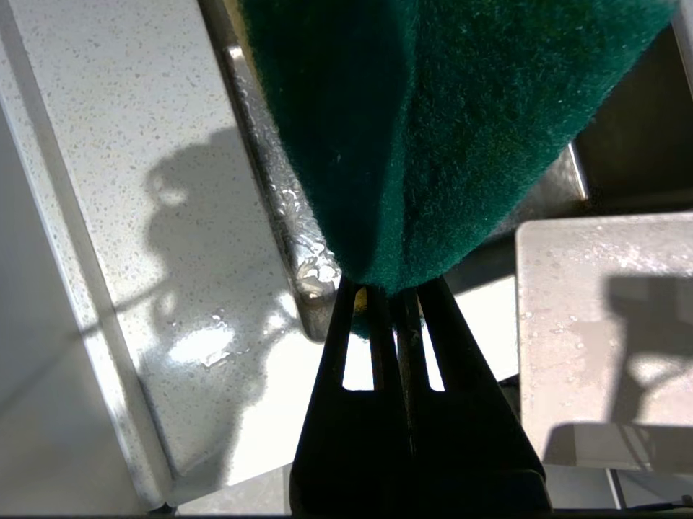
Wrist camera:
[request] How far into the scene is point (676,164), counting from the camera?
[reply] I'd estimate 50.1 centimetres.
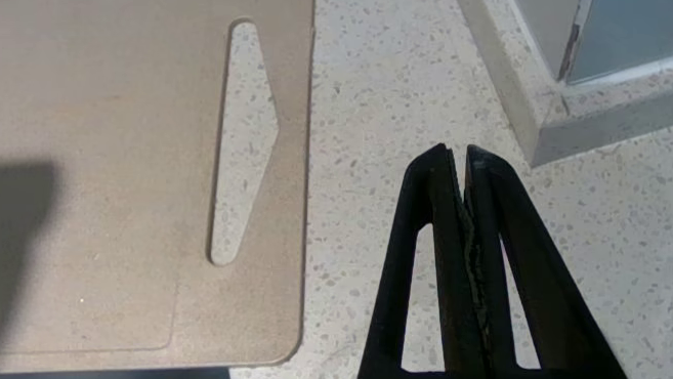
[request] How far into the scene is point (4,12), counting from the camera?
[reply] I'd estimate 44.6 centimetres.
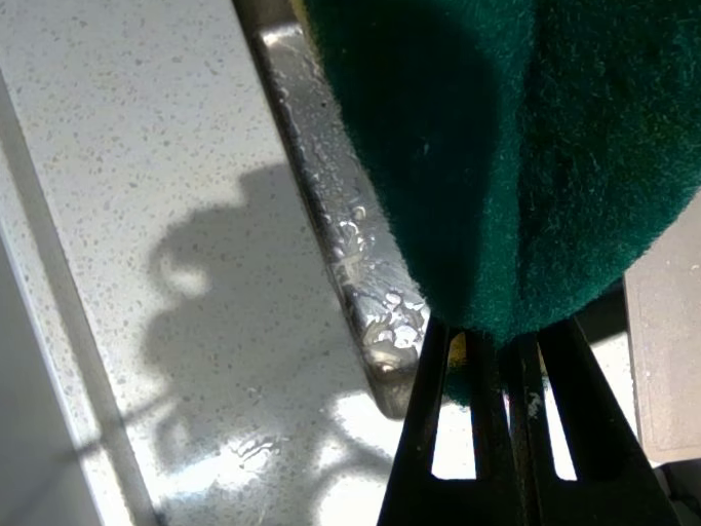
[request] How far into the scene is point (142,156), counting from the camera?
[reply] I'd estimate 45.2 centimetres.
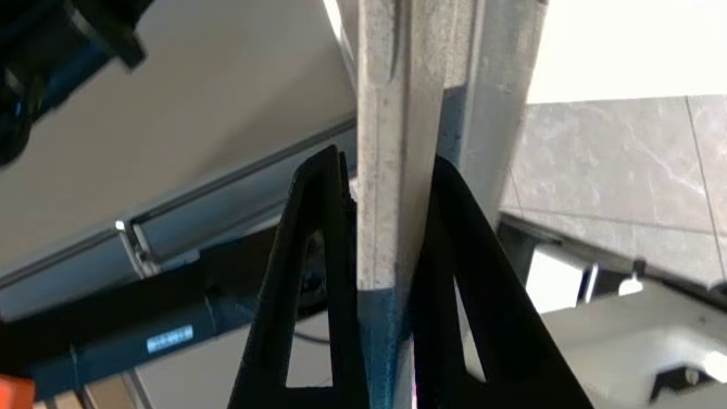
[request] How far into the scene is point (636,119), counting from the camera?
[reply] I'd estimate 159.5 centimetres.
